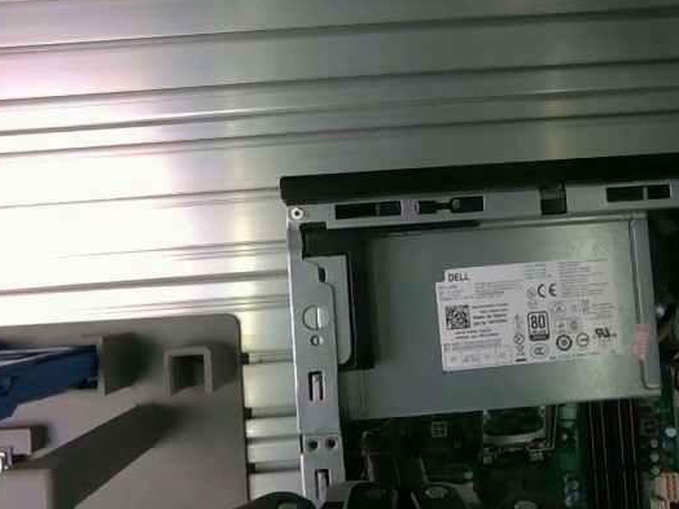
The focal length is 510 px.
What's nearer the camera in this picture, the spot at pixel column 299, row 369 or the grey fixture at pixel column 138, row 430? The spot at pixel column 299, row 369 is the nearer one.
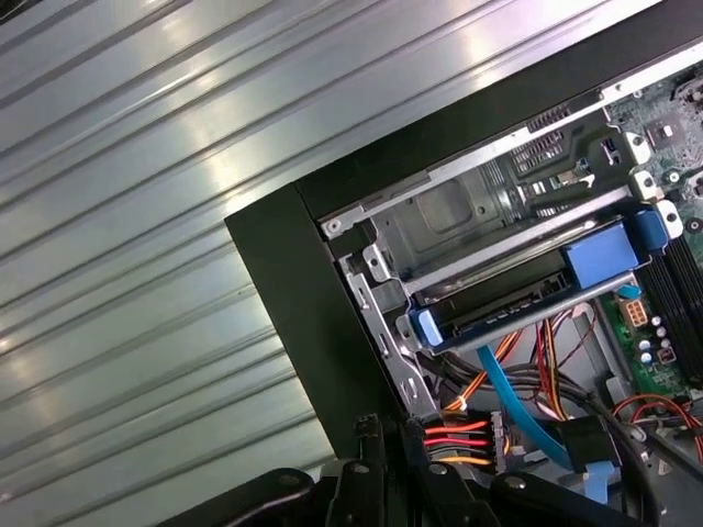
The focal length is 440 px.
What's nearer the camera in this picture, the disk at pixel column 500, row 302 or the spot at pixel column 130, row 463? The disk at pixel column 500, row 302 is the nearer one.
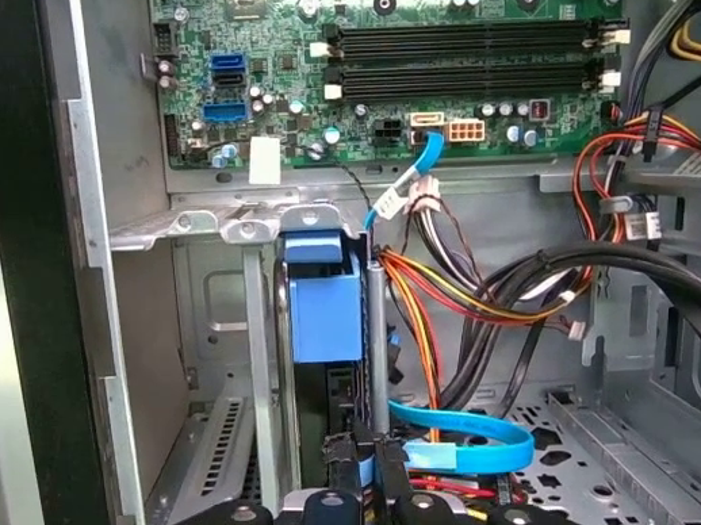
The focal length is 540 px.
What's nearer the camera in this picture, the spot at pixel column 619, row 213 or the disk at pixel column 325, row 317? The disk at pixel column 325, row 317 is the nearer one.
